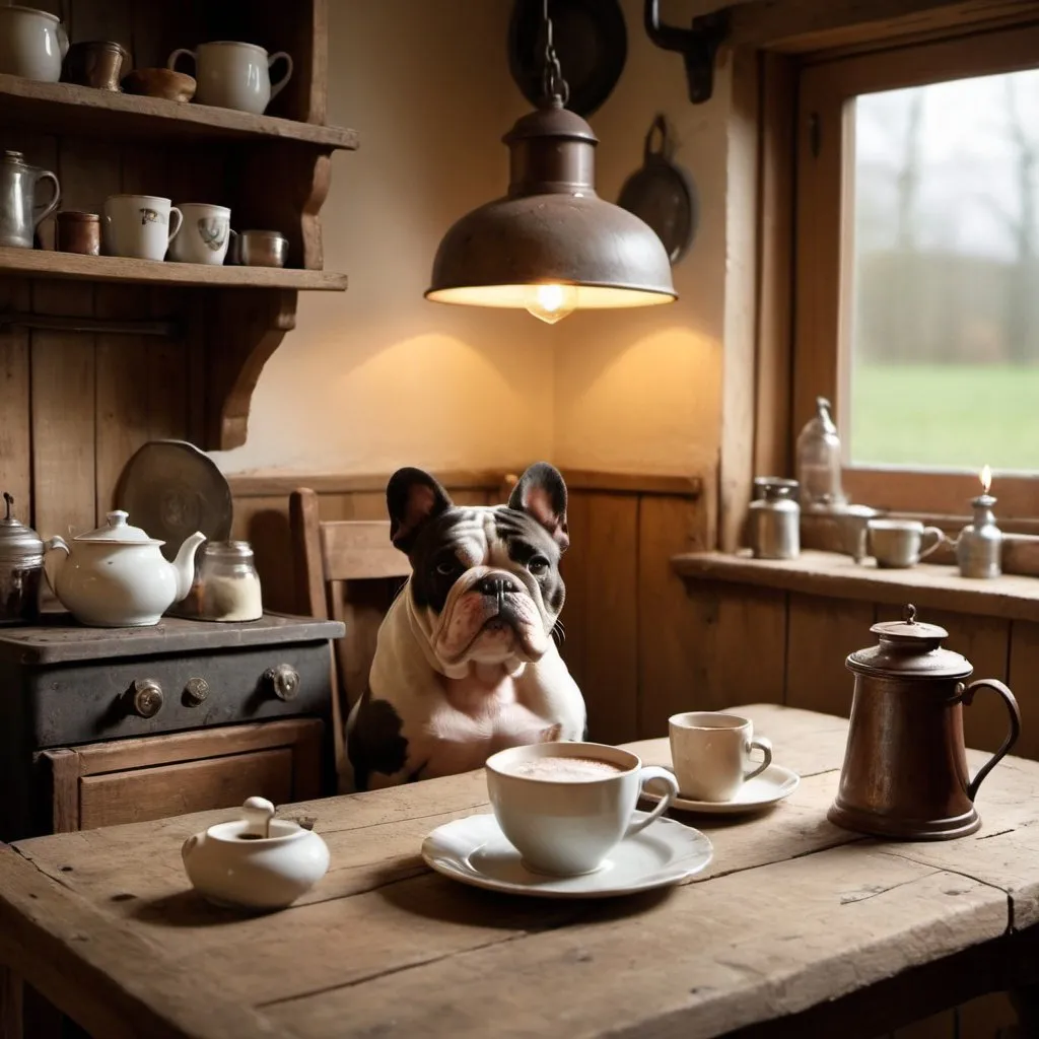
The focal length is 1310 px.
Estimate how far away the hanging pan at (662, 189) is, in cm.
272.1
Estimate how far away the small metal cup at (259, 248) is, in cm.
225.0
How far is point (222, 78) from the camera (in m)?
2.211
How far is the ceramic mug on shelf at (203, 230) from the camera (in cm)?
219.3
